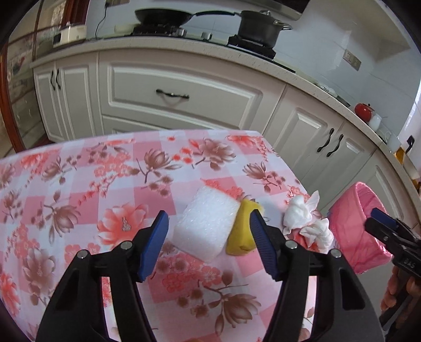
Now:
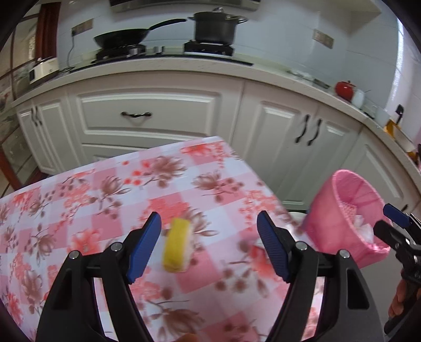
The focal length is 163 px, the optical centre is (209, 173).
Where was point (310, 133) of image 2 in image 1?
[331, 145]
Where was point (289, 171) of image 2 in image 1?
[304, 177]
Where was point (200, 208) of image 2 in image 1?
[252, 195]
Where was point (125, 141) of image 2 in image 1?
[152, 119]
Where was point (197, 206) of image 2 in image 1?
[250, 192]
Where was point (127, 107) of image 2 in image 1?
[163, 85]
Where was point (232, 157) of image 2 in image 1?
[273, 153]
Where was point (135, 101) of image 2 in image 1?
[175, 81]
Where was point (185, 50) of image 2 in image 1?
[228, 42]
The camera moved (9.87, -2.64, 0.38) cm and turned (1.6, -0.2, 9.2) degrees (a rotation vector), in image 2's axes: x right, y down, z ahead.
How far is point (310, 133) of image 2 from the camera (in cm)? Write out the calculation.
Match in image 1: (331, 145)
Lens distortion: too large to triangulate
Estimated depth ≈ 54.9 cm
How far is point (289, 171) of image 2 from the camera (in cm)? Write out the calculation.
Match in image 1: (304, 177)
Lens distortion: too large to triangulate
Estimated depth ≈ 70.0 cm
